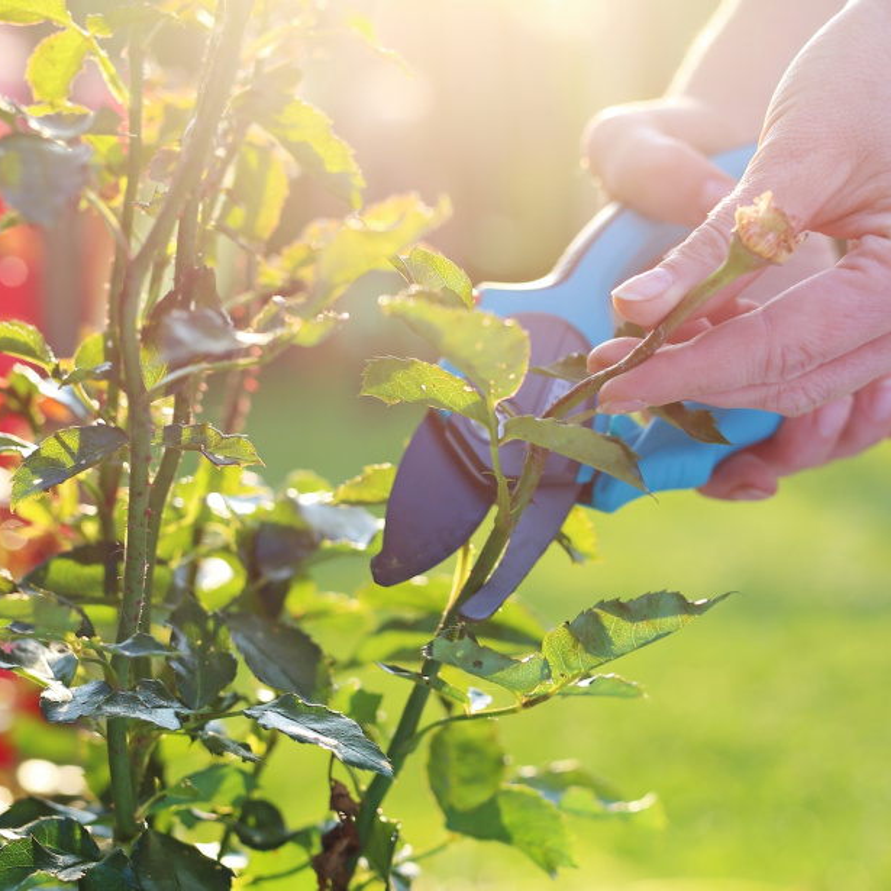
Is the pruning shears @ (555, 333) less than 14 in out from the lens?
nope
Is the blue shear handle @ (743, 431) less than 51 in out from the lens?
yep
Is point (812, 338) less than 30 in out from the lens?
yep
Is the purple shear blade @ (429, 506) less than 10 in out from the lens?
nope
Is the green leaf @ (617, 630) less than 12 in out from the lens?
nope
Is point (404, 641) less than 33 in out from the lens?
yep
